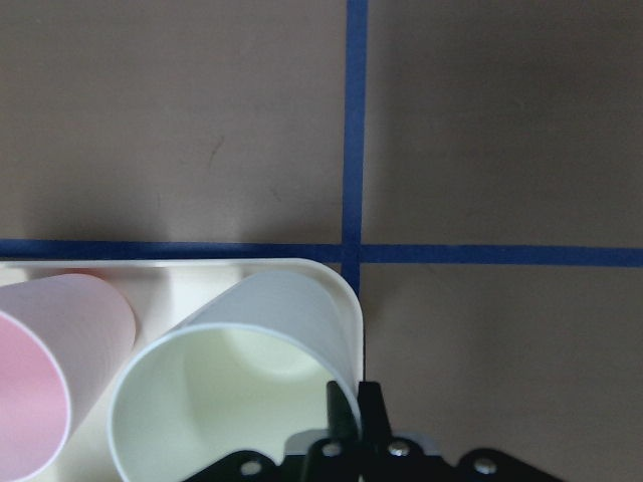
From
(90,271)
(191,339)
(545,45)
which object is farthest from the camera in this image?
(90,271)

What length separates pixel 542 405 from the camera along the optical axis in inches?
10.25

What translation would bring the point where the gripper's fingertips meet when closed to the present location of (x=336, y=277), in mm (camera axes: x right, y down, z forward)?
(-6, -39, 84)

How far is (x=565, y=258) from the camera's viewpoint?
0.806 feet

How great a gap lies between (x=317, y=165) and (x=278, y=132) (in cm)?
2.6

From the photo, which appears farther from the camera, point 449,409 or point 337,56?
point 449,409

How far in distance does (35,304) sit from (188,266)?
3.14 inches

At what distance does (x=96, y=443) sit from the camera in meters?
0.27

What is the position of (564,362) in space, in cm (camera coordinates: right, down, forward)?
(13.2, 6.5, 25.5)

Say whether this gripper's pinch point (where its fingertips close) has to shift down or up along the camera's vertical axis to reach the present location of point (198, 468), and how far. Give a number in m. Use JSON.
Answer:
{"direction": "down", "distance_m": 0.023}

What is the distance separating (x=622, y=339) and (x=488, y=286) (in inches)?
3.12

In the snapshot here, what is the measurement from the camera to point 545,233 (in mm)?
244

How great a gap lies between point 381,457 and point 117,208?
200mm

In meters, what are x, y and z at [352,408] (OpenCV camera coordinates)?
(0.008, 0.048, 0.135)

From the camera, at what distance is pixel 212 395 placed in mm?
194

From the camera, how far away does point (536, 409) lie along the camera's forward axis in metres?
0.26

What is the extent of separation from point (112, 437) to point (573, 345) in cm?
22.9

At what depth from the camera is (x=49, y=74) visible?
0.786 feet

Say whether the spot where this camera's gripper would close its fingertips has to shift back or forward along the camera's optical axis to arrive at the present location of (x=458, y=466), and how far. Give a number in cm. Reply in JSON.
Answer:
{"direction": "back", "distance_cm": 5.2}

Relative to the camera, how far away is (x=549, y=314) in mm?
251

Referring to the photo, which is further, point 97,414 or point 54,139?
point 97,414

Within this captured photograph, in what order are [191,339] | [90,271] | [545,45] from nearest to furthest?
[191,339]
[545,45]
[90,271]

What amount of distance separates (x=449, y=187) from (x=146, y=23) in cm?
17.5

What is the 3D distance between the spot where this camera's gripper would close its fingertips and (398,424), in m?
0.12

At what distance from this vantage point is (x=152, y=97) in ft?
0.79

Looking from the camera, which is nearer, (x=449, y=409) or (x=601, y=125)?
(x=601, y=125)

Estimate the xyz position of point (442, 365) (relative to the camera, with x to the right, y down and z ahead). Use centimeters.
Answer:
(6.6, 6.8, 25.9)
